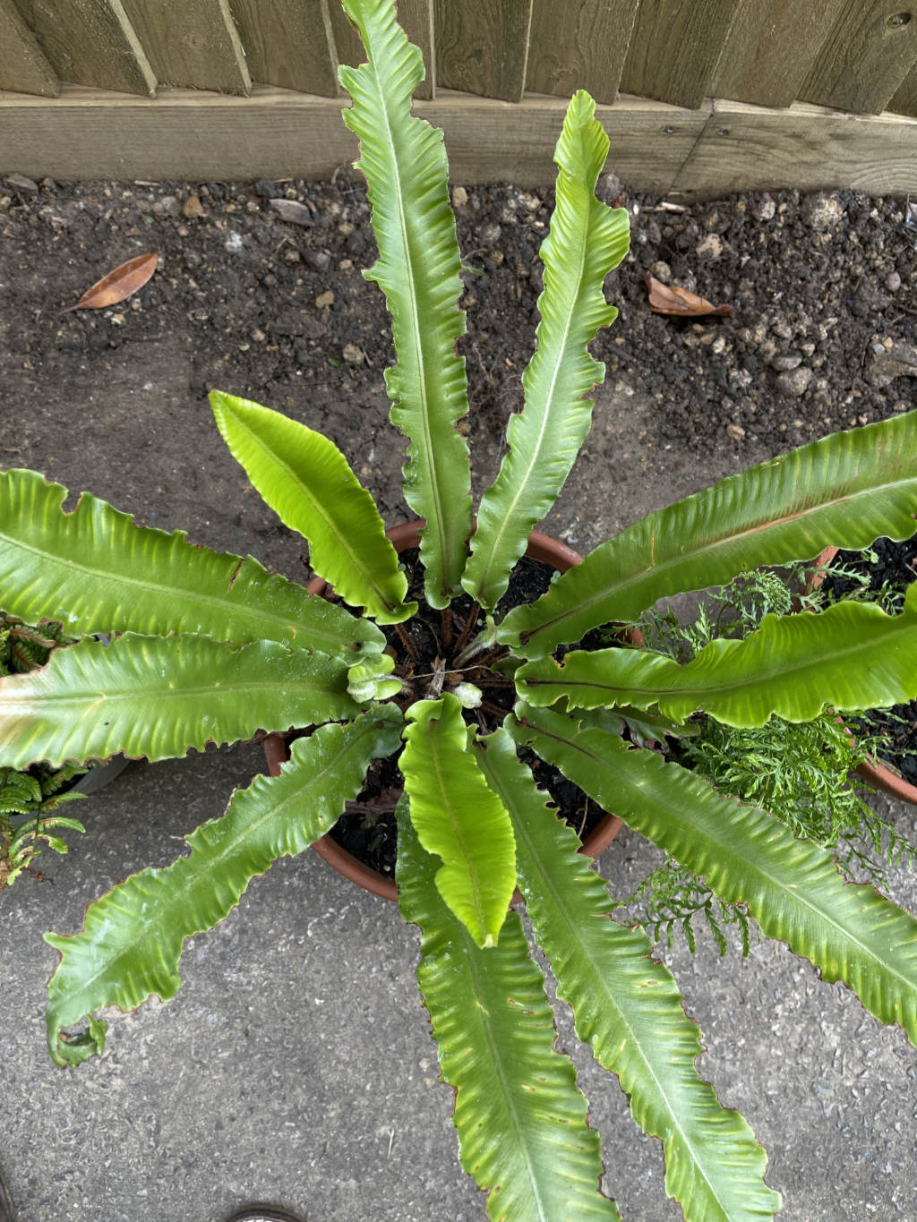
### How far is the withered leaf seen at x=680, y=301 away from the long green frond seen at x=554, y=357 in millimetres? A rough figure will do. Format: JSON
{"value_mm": 332}

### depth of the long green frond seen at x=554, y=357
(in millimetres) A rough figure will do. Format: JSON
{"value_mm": 668}

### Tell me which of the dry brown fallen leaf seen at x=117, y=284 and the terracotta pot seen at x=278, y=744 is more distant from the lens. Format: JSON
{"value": "dry brown fallen leaf"}

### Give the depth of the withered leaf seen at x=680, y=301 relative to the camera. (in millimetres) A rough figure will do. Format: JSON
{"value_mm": 950}

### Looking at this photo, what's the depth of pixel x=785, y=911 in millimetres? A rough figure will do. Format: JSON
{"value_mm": 609}

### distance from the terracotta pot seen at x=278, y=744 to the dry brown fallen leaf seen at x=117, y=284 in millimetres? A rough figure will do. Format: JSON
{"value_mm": 436}

